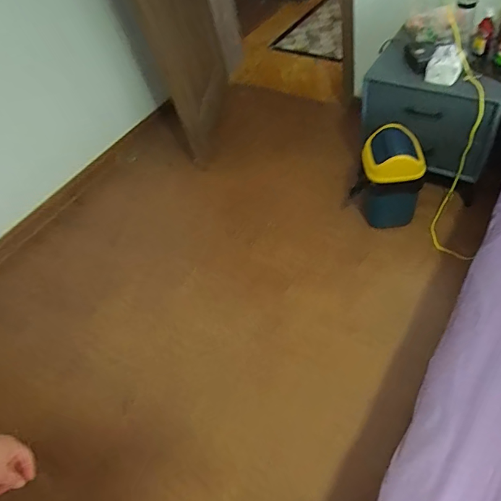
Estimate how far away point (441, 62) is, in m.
1.36
